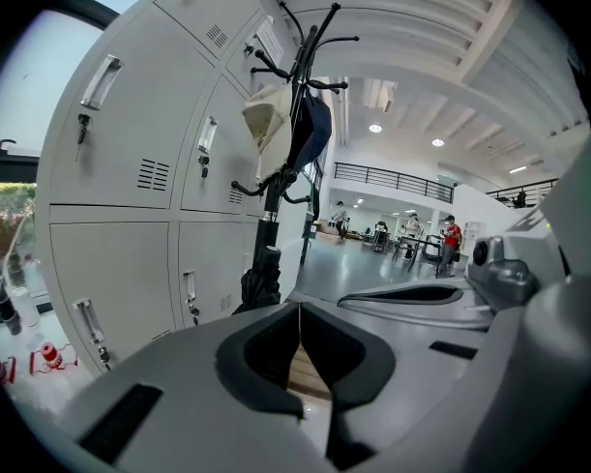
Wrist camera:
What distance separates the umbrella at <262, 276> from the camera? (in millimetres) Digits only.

258

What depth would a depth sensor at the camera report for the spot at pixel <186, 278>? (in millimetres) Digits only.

356

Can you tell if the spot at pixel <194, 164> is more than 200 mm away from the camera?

yep

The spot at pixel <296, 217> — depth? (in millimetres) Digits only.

1052

